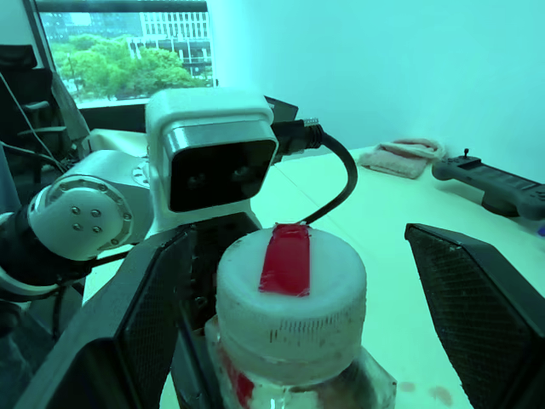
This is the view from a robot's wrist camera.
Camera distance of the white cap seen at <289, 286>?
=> around 8.7 cm
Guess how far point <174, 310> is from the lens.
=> around 8.1 cm
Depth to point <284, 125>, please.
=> around 15.2 cm
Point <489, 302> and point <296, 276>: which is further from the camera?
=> point <296, 276>
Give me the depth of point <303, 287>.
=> around 8.7 cm
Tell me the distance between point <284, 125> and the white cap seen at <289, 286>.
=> around 8.7 cm
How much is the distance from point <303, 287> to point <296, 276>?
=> around 0.4 cm
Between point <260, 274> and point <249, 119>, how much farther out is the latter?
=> around 4.1 cm
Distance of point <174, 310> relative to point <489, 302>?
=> around 6.9 cm
